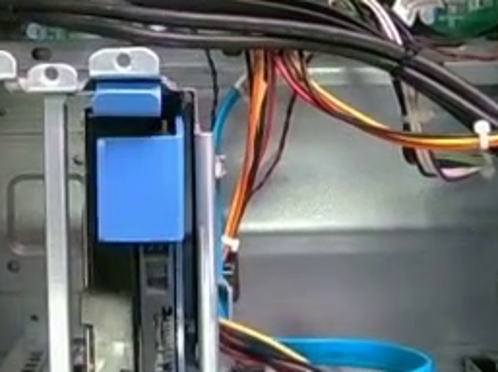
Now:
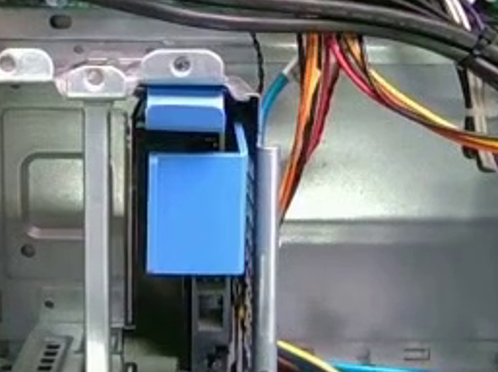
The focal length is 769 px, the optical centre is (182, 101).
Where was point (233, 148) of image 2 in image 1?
[171, 132]
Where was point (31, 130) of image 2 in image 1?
[16, 154]
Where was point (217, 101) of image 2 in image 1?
[155, 91]
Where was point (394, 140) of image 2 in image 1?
[350, 155]
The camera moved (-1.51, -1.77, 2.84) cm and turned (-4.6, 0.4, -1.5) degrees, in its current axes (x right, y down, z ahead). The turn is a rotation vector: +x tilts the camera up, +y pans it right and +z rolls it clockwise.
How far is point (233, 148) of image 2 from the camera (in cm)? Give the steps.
Match in image 1: (171, 132)
Lens distortion: small
With the camera's turn undone = (171, 132) rotated by (4.6, -0.4, 1.5) degrees = (166, 70)
Parallax in y = 70 - 148 = -78 px
Pixels from centre = 70 - 101 = -31 px
Depth = (focal length * move down - pixels from centre * move ahead) / parallax = (769 * (-1.77) - (-31) * 2.84) / (-78) = (-1361.13 - (-88.04)) / (-78) = -1273.09 / (-78) = 16.3 cm
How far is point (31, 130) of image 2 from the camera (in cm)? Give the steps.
Match in image 1: (16, 154)
Lens distortion: small
With the camera's turn undone = (16, 154) rotated by (4.6, -0.4, 1.5) degrees = (10, 88)
Parallax in y = 88 - 130 = -42 px
Pixels from centre = 88 - 101 = -13 px
Depth = (focal length * move down - pixels from centre * move ahead) / parallax = (769 * (-1.77) - (-13) * 2.84) / (-42) = (-1361.13 - (-36.92)) / (-42) = -1324.21 / (-42) = 31.5 cm
